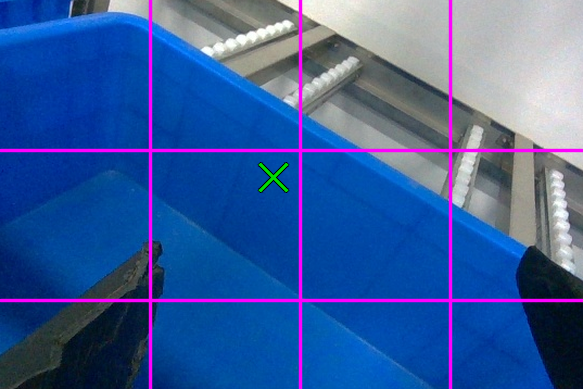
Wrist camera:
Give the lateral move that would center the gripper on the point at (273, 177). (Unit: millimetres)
34 left
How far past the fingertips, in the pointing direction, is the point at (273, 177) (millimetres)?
208
